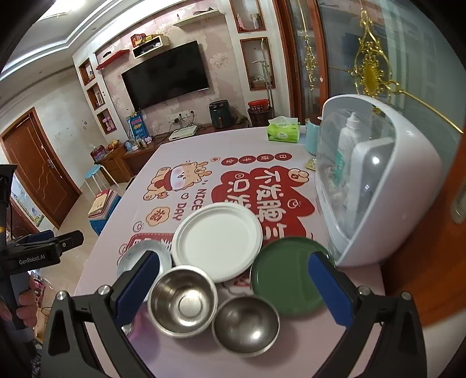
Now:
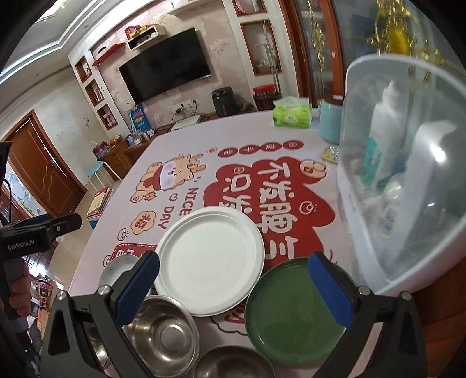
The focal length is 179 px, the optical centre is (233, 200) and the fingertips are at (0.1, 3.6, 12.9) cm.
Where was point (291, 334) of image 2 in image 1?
[286, 293]
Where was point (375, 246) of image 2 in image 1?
[340, 224]
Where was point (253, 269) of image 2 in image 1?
[254, 246]
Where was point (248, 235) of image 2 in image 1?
[250, 223]
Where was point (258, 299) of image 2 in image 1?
[258, 267]
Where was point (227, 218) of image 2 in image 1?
[233, 211]
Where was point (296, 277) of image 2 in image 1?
[286, 251]
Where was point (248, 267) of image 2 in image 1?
[250, 246]
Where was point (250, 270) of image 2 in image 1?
[251, 247]
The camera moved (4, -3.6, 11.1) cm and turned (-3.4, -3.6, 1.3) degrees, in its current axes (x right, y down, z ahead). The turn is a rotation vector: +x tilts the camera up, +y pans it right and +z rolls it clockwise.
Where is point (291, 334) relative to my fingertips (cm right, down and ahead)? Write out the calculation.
Match in image 1: (286, 293)
Lens distortion: too large to triangulate
Estimated depth ~ 19.6 cm
Right of the camera ~ 8.5 cm
Down from the camera ~ 19.7 cm
From the fingertips = (right, down, depth) - fingertips = (8.5, 19.7, 19.6) - (0.1, 3.6, 12.9) = (8.4, 16.1, 6.7) cm
Between the fingers? no
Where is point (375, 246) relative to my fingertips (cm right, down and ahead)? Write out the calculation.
Match in image 1: (340, 224)
Lens distortion: too large to triangulate
Estimated depth ~ 14.4 cm
Right of the camera ~ 15.5 cm
Down from the camera ~ 5.0 cm
From the fingertips = (right, down, depth) - fingertips = (15.5, 5.0, 14.4) - (0.1, 3.6, 12.9) = (15.4, 1.4, 1.5) cm
Between the fingers? no
